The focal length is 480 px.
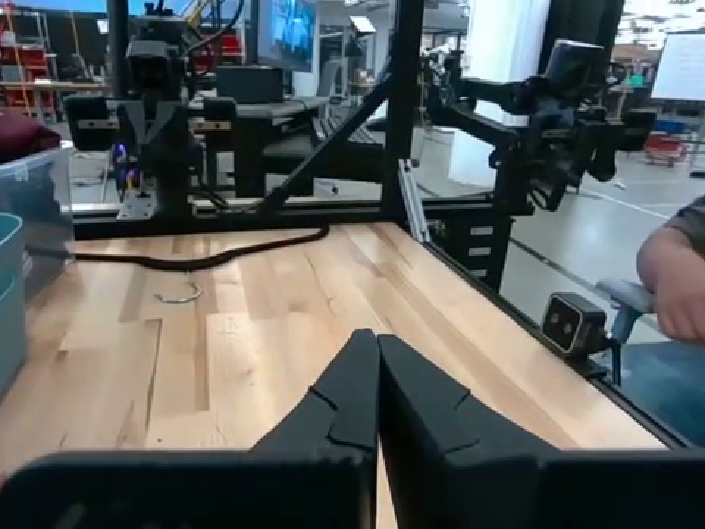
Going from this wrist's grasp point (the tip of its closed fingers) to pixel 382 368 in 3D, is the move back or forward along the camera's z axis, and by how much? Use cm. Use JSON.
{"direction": "back", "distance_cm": 2.4}

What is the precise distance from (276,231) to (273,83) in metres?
0.626

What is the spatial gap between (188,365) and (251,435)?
109 mm

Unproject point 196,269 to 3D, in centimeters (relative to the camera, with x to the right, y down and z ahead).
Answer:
(-20.6, 0.7, 61.4)

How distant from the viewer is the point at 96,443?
33.3 cm

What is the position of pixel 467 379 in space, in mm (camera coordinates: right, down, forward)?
(104, 105, 435)

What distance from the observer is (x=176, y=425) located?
35.7cm

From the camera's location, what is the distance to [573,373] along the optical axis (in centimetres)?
45.3

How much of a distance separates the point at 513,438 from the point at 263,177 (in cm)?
110.2

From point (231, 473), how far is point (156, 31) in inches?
25.48

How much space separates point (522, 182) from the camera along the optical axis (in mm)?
885

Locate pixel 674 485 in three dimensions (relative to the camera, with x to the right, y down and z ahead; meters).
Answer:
(0.024, 0.017, 0.036)

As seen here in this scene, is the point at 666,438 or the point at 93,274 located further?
the point at 93,274

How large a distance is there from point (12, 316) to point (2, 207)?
0.150 meters

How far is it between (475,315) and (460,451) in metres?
0.506

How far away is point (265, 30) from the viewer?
3.268ft

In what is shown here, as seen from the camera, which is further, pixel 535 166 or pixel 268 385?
pixel 535 166

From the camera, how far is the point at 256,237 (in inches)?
28.64

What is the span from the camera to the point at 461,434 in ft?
0.205

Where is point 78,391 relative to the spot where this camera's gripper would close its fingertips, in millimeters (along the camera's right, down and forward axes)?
(-233, 86, 272)

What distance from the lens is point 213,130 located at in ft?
1.865

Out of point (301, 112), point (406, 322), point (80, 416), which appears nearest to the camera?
point (80, 416)

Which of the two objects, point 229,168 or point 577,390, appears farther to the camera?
point 229,168

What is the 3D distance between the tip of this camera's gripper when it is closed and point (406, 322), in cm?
41.9

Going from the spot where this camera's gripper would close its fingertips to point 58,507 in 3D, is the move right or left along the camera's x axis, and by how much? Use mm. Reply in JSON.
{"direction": "left", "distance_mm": 28}

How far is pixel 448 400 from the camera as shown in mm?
72

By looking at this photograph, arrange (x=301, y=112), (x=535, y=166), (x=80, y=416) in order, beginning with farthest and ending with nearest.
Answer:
(x=301, y=112)
(x=535, y=166)
(x=80, y=416)
